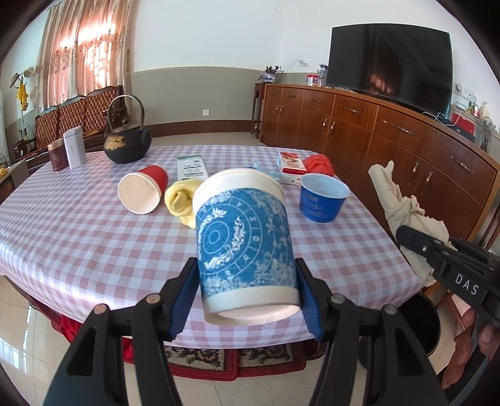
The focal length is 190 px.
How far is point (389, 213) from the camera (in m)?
0.148
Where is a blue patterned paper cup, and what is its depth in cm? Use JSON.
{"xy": [243, 244], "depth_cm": 9.1}
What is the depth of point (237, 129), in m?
2.628
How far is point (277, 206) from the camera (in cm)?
11.3
